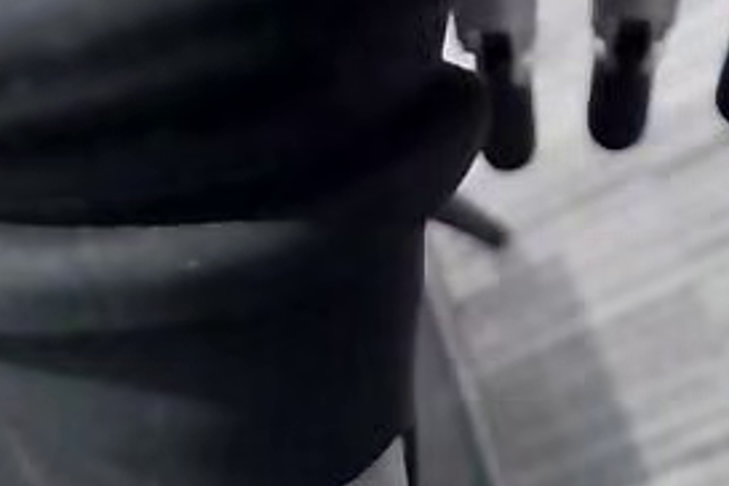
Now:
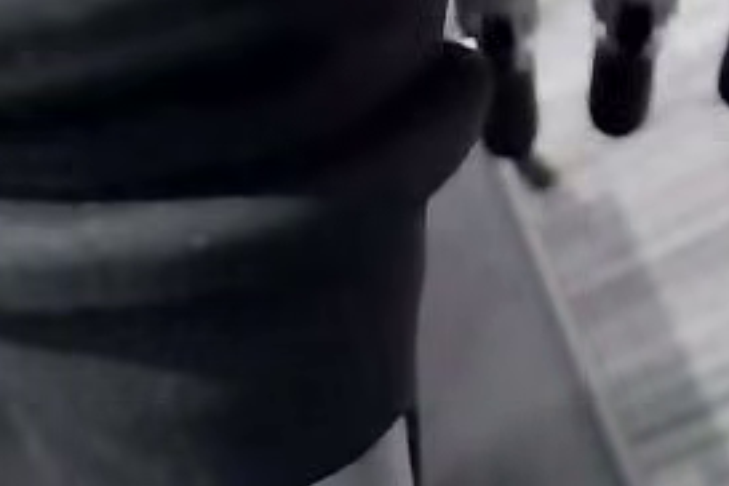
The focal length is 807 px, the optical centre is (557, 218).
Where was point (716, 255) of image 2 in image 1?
[660, 322]
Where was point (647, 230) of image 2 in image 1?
[594, 295]
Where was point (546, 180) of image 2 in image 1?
[499, 238]
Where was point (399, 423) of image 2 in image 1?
on the gripper
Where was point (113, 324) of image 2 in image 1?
on the gripper
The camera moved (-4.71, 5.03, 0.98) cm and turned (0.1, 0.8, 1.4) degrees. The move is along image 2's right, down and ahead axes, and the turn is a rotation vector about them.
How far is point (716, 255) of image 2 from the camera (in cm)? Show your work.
Match in image 1: (660, 322)
Lens distortion: small
Corrected for the turn = (660, 322) rotated by (-0.1, -0.8, -1.4) degrees = (651, 321)
Shift in y = 321 - 255 = 66 px
Pixels from centre = 321 - 218 = 103 px
Depth = (focal length * move down - pixels from centre * move ahead) / shift = (807 * 5.03 - 103 * 0.98) / 66 = (4059.21 - 100.94) / 66 = 3958.27 / 66 = 60.0 cm
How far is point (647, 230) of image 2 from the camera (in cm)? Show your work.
Match in image 1: (594, 295)
Lens distortion: small
Corrected for the turn = (594, 295) rotated by (-0.1, -0.8, -1.4) degrees = (585, 296)
Shift in y = 296 - 230 = 66 px
Pixels from centre = 296 - 218 = 78 px
Depth = (focal length * move down - pixels from centre * move ahead) / shift = (807 * 5.03 - 78 * 0.98) / 66 = (4059.21 - 76.44) / 66 = 3982.77 / 66 = 60.3 cm
